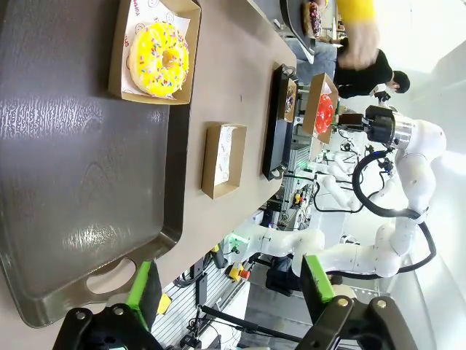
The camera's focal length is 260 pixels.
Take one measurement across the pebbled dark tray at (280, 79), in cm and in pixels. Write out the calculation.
True span ≈ 40.0 cm
Edge pixels: (274, 178), (286, 66)
Apparent span = √((286 - 274)² + (178 - 66)²) = 113 px
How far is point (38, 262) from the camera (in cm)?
20.8
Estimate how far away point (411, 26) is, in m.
3.308
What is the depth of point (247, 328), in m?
0.730
